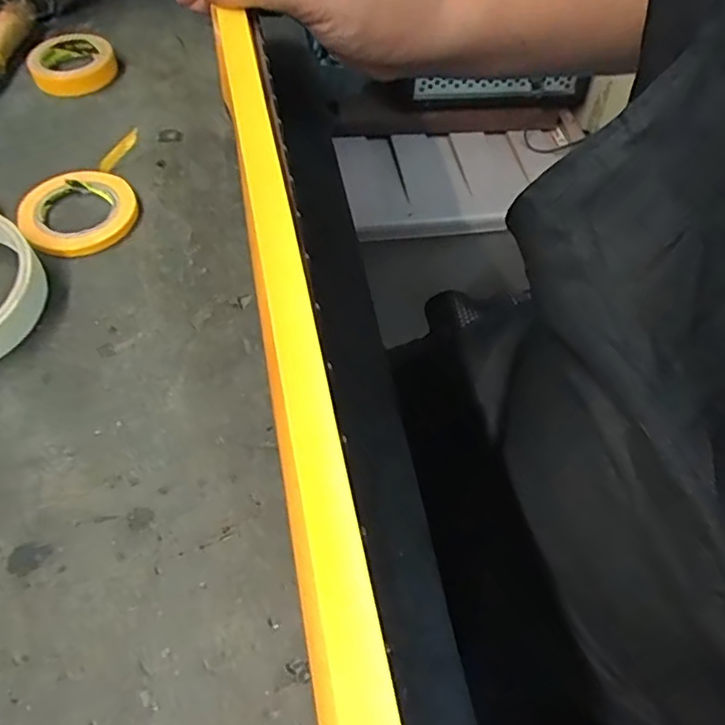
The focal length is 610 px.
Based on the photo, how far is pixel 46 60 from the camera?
1.348ft

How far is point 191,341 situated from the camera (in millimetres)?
284

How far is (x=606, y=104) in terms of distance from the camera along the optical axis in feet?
3.256

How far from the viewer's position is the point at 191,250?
1.028ft

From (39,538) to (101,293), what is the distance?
120mm

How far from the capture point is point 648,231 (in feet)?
0.756

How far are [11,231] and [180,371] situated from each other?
0.369 feet

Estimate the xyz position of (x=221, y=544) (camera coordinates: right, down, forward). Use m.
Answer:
(-0.053, 0.069, 0.231)

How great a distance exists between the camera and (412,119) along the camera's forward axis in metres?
0.976

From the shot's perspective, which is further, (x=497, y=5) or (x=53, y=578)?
(x=497, y=5)

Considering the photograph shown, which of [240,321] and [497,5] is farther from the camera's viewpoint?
[497,5]

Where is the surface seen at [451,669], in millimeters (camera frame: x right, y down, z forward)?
(31, 106, 211)

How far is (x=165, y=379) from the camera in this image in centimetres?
27.1

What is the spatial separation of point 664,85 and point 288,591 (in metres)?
0.227

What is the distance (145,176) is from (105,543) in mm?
207

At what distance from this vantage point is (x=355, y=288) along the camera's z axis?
0.982ft

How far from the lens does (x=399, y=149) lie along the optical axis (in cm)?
97.6

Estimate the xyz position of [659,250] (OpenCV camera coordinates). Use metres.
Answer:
(0.112, -0.042, 0.230)

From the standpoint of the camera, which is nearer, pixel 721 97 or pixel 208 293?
pixel 721 97

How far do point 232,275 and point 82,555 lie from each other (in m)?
0.144

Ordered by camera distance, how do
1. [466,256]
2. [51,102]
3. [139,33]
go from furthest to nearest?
1. [466,256]
2. [139,33]
3. [51,102]

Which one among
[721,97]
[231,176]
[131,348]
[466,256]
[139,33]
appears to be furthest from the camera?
[466,256]
